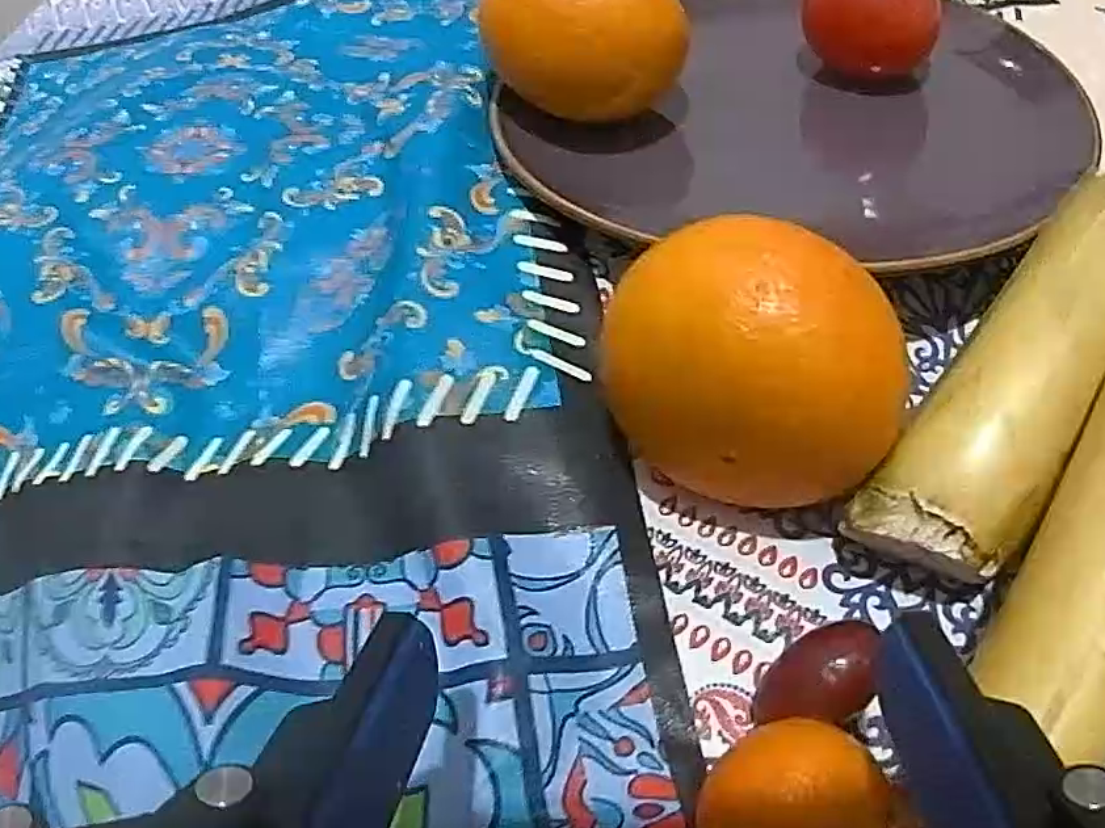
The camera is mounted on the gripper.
**Question:** When a scanner sweeps this picture from top to bottom, does it reach the smaller orange at (793, 812) later than the small dark reddish fruit at (823, 676)?
**Answer:** yes

**Question:** Suppose the photo is turned upside down. Does the small dark reddish fruit at (823, 676) end up nearer the bottom than the red tomato at (873, 13)?
**Answer:** no

**Question:** First claim: the small dark reddish fruit at (823, 676) is nearer the camera than the red tomato at (873, 13). Second claim: the red tomato at (873, 13) is nearer the camera than the small dark reddish fruit at (823, 676). Which is true, the first claim or the second claim?
**Answer:** the first claim

**Question:** To centre the smaller orange at (793, 812) by trimming the frame, which side should I trim, right or left?
**Answer:** left

